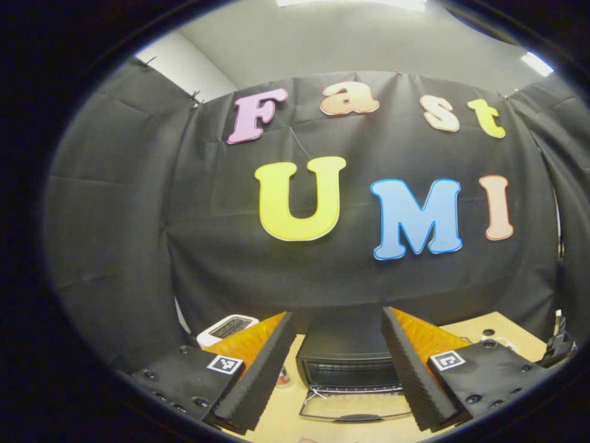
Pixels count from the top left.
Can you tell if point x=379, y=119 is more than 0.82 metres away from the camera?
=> no
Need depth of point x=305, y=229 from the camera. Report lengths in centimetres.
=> about 66.4 centimetres
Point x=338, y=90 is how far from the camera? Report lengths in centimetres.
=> about 66.3 centimetres
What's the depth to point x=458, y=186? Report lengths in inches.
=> about 20.4 inches
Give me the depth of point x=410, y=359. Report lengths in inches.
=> about 2.3 inches
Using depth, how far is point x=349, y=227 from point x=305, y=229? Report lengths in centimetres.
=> about 14.9 centimetres
